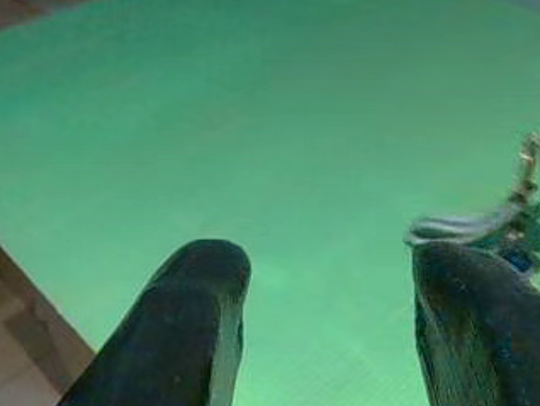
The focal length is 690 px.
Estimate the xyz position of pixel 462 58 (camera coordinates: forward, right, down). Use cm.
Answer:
(50.6, 14.2, -10.5)

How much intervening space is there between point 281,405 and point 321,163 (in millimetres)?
169

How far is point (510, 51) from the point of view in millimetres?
511

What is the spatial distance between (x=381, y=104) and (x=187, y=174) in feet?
0.467

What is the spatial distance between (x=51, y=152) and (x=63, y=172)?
0.085 feet

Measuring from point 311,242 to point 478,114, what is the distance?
0.162 m

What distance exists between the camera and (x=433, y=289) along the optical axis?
87 millimetres

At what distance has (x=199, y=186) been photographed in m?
0.403

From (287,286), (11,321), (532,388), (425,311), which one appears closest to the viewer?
(532,388)

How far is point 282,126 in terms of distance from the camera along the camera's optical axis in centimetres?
44.8

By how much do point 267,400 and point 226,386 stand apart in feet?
0.721

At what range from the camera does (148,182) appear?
407mm

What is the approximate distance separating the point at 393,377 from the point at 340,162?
15.6cm

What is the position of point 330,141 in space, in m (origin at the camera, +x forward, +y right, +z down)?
(0.432, 0.038, -0.037)

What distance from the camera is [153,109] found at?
0.468 m

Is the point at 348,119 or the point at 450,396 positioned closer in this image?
the point at 450,396

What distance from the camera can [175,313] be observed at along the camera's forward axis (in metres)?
0.073

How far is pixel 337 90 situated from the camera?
1.569 feet

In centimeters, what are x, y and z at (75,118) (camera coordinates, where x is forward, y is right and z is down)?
(46.4, -13.1, -5.6)

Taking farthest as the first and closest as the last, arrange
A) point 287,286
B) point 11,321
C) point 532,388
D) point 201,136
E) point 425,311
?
point 11,321, point 201,136, point 287,286, point 425,311, point 532,388

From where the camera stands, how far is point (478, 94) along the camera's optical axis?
46.6 cm

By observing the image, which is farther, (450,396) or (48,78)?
(48,78)

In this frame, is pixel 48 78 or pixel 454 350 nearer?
pixel 454 350
